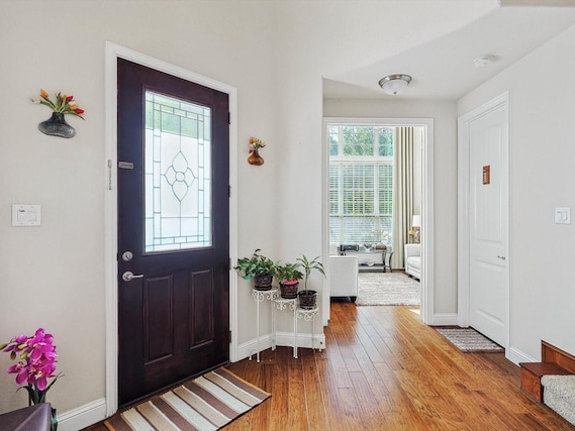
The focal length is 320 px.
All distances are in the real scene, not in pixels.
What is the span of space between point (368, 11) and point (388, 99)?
1.07 meters

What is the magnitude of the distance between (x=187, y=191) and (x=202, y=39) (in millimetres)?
1197

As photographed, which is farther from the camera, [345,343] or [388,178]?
[388,178]

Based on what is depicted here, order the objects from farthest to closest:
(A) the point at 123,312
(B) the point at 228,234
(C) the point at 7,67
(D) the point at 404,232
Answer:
(D) the point at 404,232
(B) the point at 228,234
(A) the point at 123,312
(C) the point at 7,67

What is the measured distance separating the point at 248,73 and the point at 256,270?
173 centimetres

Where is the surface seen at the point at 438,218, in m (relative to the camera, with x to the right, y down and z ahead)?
(1.69, 0.04, 3.56)

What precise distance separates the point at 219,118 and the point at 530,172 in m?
2.52

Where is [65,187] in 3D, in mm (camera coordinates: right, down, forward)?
(-1258, -160, 1852)

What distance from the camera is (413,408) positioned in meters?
2.06

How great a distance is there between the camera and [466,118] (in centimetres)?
338

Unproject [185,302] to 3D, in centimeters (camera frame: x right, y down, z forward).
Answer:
(-76, 65, 243)

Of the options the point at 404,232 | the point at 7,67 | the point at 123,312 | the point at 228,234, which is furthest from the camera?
the point at 404,232

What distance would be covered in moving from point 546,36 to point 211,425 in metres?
3.41

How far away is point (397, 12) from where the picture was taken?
251 centimetres

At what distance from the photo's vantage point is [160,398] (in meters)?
2.19

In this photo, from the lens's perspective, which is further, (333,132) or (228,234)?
(333,132)

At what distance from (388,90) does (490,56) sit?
33.7 inches

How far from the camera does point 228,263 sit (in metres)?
2.73

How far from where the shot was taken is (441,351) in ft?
9.52

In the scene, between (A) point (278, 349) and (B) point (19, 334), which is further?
(A) point (278, 349)

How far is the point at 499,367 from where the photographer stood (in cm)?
259

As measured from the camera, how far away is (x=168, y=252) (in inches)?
90.8

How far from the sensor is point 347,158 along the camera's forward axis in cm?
740
